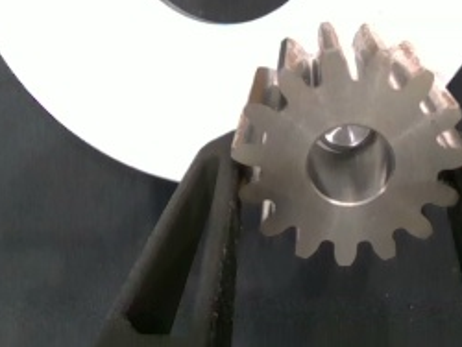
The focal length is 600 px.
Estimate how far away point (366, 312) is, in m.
0.180
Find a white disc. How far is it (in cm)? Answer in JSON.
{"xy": [135, 69], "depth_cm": 16.0}
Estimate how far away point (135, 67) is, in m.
0.159
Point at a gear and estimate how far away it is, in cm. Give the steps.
Pixel: (374, 168)
Edges: (318, 247), (387, 48)
Size in pixels = √((387 - 318)² + (247 - 48)²) = 211 px
Physical size ≈ 3.7 cm
Distance = focal length · physical size / size in pixels = 600 · 3.7 / 211 = 10.5 cm
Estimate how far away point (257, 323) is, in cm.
18.5
